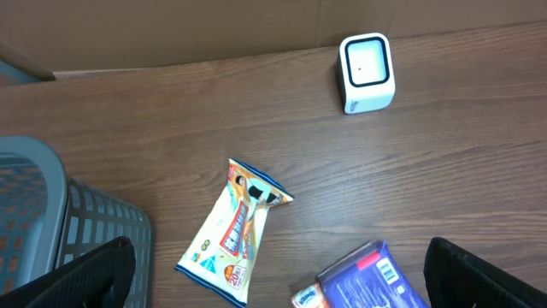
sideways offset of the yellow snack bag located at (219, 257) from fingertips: Left 9.3 cm.
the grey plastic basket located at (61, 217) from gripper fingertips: 24.6 cm.
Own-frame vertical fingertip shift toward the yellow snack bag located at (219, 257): Down.
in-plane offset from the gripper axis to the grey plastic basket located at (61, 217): Left 19.2 cm and down 8.8 cm.
